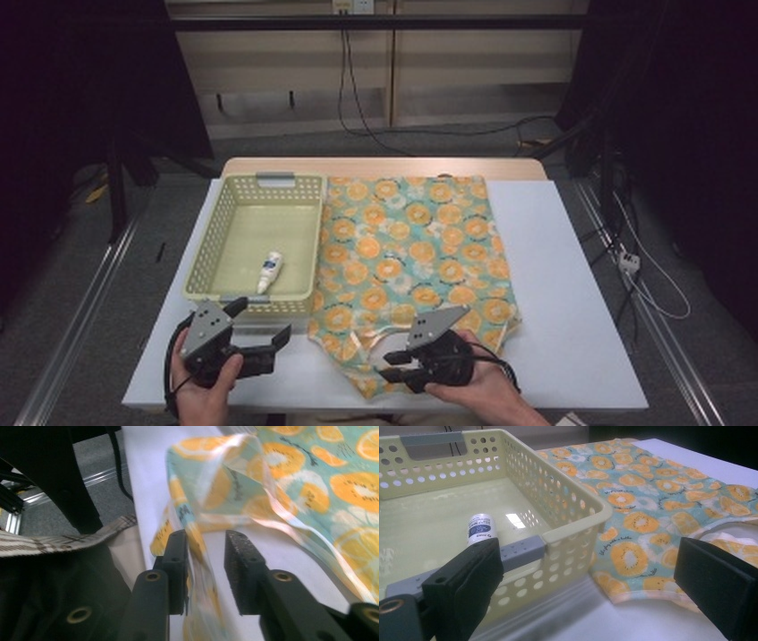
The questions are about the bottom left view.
**Which has the larger depth value, the spot at (x=257, y=515) or the spot at (x=65, y=495)?
A) the spot at (x=257, y=515) B) the spot at (x=65, y=495)**
B

**Can you tell how far the spot at (x=340, y=609) is from the camera?
A) 262 millimetres B) 124 millimetres**
B

**What's the z-distance of the spot at (x=296, y=608) from the camera?
A) 53 millimetres B) 16 millimetres C) 9 millimetres D) 29 millimetres**
A

**please estimate depth for the spot at (x=339, y=593)
A) 85 millimetres B) 56 millimetres C) 128 millimetres D) 37 millimetres**
C

**The spot at (x=65, y=495) to the spot at (x=257, y=515), how far?
A) 402 millimetres B) 671 millimetres C) 241 millimetres**
A

**Depth to the spot at (x=361, y=484), please.
A) 71 millimetres B) 156 millimetres**
B

**Depth estimate for the spot at (x=26, y=533), please.
A) 553 millimetres B) 1199 millimetres C) 2599 millimetres D) 5634 millimetres**
B

